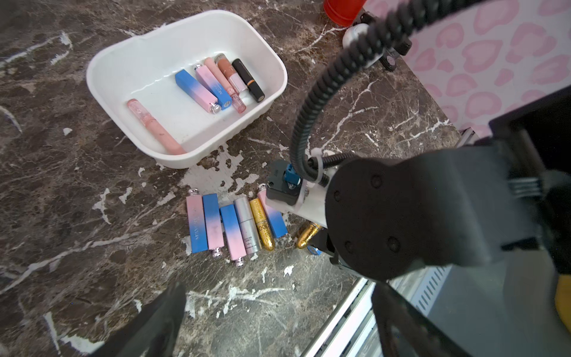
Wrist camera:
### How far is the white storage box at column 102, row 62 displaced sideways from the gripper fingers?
left by 8.4 inches

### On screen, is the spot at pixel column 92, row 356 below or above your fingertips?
below

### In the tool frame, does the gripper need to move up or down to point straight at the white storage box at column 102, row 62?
up

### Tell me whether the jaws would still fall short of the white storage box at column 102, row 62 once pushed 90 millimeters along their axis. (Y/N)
Y

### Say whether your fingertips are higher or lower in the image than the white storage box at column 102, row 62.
lower

